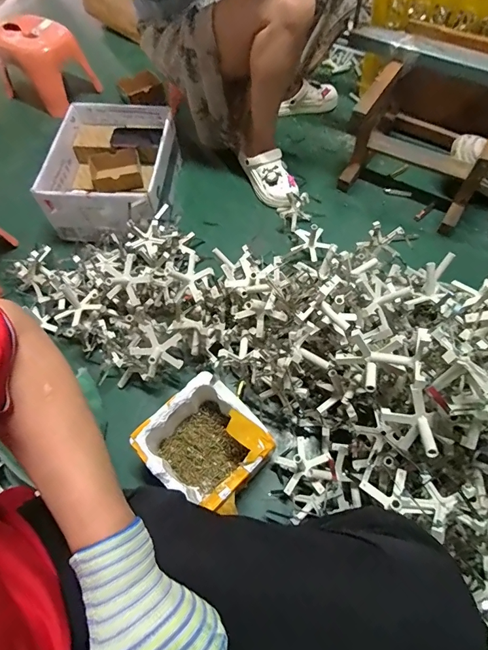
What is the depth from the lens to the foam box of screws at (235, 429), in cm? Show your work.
Opposite edges: (144, 421), (236, 514)
True size across the view ≈ 25.1 cm
Size in pixels = √((236 - 144)² + (514 - 421)²) = 131 px
Focal length ≈ 380 px
Depth = focal length · true size / size in pixels = 380 · 25.1 / 131 = 72.8 cm
